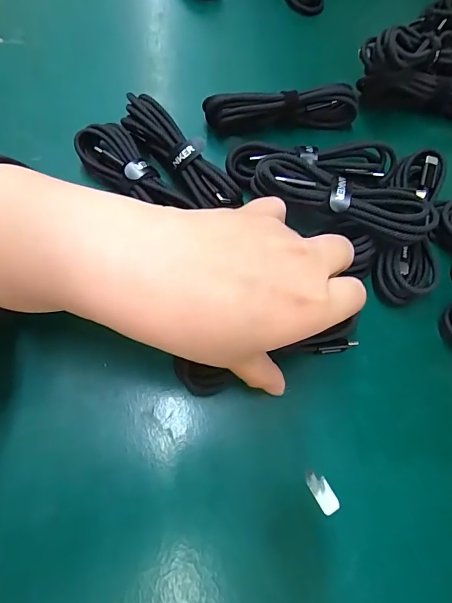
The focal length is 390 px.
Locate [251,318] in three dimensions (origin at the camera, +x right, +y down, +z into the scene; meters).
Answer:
(0.010, 0.007, 0.152)

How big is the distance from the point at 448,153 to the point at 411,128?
55 millimetres

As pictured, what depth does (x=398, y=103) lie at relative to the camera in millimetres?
305

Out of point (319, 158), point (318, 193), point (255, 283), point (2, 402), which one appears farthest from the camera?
point (319, 158)

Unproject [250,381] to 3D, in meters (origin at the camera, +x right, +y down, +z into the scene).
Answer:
(0.013, 0.042, 0.203)

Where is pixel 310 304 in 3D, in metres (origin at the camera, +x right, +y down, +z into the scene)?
(0.035, 0.001, 0.162)

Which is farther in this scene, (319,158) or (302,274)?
(319,158)

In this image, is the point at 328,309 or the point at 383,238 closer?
the point at 328,309

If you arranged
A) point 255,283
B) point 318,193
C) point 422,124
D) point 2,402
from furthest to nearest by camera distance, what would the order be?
point 422,124, point 318,193, point 2,402, point 255,283

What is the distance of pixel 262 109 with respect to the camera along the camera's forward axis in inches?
10.87

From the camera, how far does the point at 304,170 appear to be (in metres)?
0.249

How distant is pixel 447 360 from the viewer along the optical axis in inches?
9.48

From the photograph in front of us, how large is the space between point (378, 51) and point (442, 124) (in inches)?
3.66

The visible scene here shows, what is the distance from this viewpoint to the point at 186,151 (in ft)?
0.813

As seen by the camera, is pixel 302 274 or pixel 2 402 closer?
pixel 302 274

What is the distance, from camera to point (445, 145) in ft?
1.119

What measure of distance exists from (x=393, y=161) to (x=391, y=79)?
0.072m

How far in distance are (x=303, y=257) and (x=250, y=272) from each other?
0.089 feet

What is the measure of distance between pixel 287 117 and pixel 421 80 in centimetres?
10.6

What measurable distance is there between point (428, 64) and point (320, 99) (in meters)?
0.094

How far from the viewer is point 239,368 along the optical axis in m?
0.187

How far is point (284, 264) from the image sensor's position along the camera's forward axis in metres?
0.161

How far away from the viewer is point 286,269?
0.528 feet
